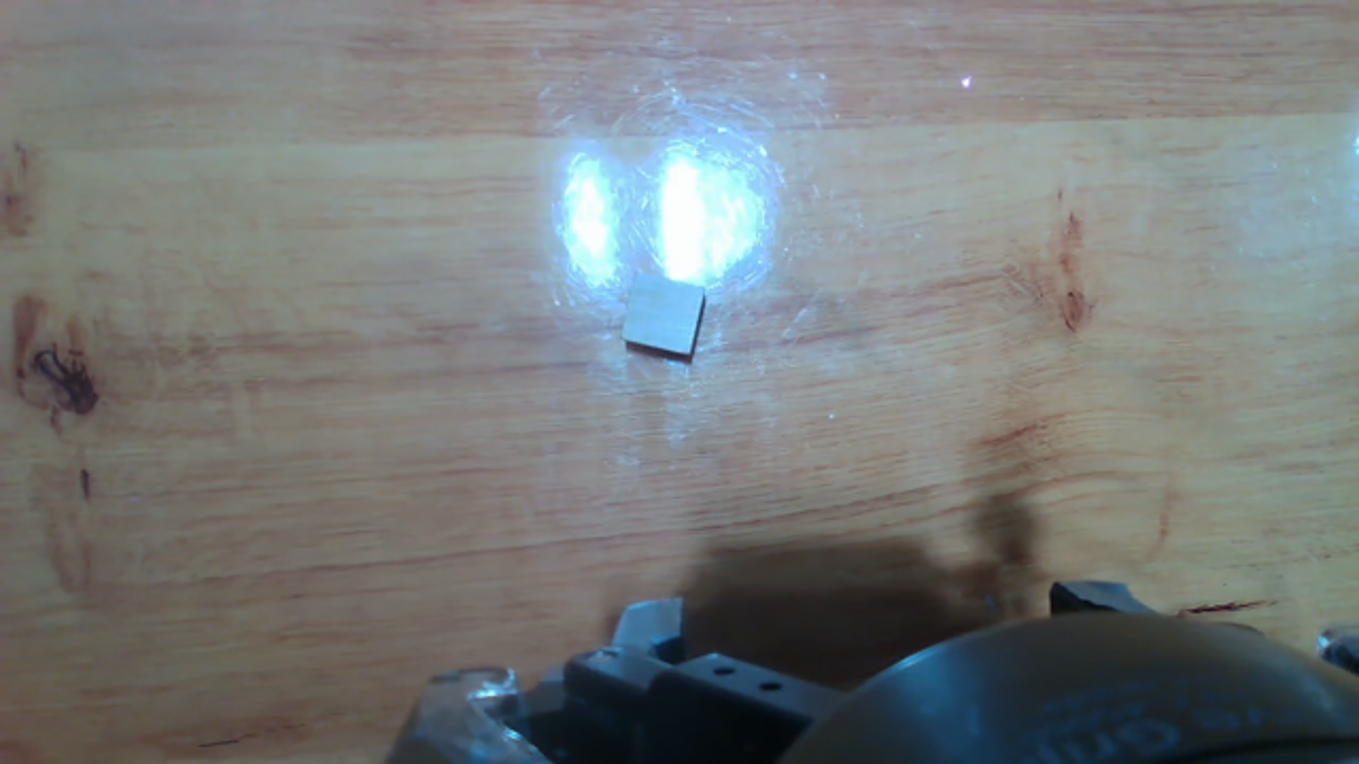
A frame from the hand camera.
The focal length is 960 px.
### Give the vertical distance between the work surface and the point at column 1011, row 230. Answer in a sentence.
Its height is 0.0 centimeters.

